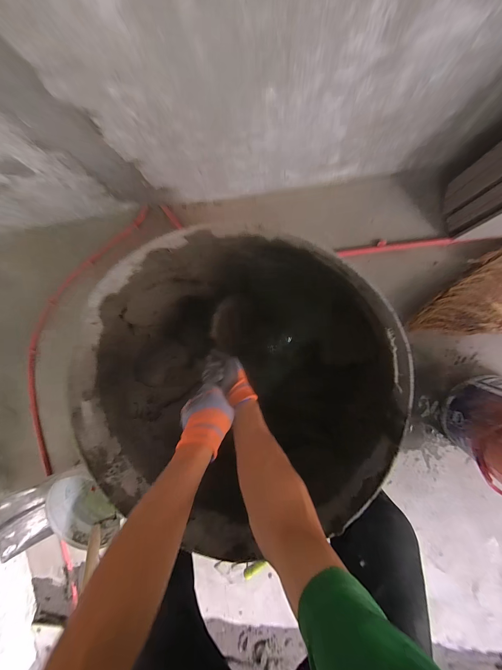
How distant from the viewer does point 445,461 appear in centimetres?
78.8

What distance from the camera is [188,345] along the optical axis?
0.662 meters

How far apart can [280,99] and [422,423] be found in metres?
0.929

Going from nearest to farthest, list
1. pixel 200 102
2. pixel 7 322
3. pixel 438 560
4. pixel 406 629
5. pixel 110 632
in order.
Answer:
1. pixel 110 632
2. pixel 406 629
3. pixel 200 102
4. pixel 438 560
5. pixel 7 322

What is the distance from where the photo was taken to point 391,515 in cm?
41.3

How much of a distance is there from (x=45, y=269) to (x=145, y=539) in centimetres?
102.5

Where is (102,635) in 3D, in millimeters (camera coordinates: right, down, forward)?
(-121, 245, 197)

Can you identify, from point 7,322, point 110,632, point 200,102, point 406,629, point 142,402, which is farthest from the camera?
point 7,322

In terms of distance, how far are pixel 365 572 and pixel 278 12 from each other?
79.7 cm

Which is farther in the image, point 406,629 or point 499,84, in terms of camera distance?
point 499,84

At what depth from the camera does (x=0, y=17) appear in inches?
11.01

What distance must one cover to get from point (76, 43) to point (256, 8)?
235 millimetres

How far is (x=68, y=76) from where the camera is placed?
35.3 centimetres

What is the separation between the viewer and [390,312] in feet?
1.151

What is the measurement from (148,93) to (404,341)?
21.98 inches

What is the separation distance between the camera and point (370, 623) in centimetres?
19.9

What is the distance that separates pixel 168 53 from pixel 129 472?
2.325ft

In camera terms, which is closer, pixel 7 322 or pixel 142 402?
pixel 142 402

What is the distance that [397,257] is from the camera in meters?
0.745

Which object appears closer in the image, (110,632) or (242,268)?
(110,632)

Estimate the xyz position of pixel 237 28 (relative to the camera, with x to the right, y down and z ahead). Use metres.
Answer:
(-0.017, -0.389, 0.307)

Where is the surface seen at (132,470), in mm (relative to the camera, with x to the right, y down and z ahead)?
(-251, 288, 513)

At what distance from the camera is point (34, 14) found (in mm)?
280
